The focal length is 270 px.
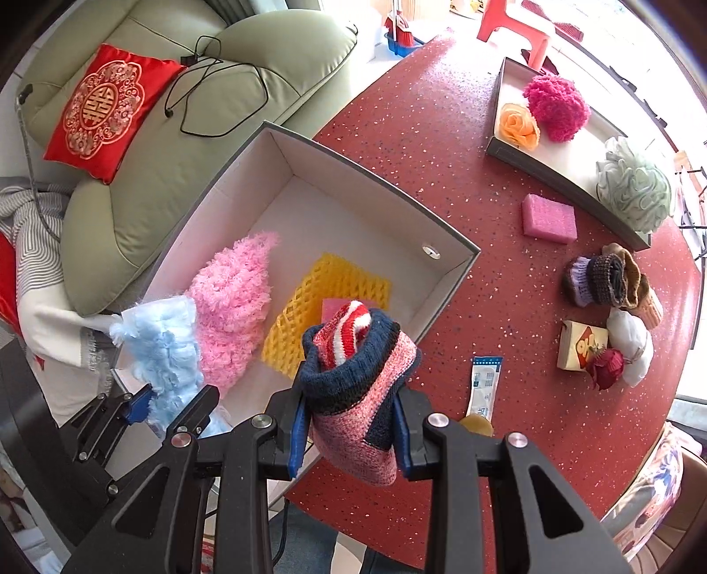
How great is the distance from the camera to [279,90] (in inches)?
16.52

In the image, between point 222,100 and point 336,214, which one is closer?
point 336,214

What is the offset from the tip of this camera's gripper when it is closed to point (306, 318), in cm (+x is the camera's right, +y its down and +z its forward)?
(-3.6, -2.2, 10.3)

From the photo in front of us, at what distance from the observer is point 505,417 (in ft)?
0.783

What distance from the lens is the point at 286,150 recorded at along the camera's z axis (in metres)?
0.225

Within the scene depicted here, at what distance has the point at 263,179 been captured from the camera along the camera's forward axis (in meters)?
0.244

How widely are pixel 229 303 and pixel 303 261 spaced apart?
0.095 metres

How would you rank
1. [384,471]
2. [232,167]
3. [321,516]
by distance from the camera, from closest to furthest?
[384,471]
[232,167]
[321,516]

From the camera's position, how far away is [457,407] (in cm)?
24.8

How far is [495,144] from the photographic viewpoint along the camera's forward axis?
9.31 inches

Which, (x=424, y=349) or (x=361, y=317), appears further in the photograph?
(x=424, y=349)

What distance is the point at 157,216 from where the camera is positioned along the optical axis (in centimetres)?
45.7

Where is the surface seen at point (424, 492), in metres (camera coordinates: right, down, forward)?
(0.089, 0.216, 0.243)

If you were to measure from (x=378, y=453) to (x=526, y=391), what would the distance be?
0.244m

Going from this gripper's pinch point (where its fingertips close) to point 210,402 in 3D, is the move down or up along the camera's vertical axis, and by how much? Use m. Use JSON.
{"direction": "down", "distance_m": 0.033}

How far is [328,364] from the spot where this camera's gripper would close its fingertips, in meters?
0.033

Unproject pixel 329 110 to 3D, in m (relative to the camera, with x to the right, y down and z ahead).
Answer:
(-0.042, -0.470, 0.547)

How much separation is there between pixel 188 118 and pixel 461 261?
598mm

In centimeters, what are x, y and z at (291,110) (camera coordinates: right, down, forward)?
(-12.0, -41.9, 47.9)

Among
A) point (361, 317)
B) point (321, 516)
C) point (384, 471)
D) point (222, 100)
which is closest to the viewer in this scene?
point (384, 471)

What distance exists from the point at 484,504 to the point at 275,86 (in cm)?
77.8

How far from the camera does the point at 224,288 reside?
0.205 m

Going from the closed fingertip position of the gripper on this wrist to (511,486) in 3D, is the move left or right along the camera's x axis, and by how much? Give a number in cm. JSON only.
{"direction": "right", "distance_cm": 4.1}

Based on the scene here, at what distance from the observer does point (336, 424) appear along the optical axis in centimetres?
8.6

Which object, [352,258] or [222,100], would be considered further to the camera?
[222,100]

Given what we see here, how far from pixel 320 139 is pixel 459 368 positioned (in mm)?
303

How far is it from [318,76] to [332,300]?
0.521 metres
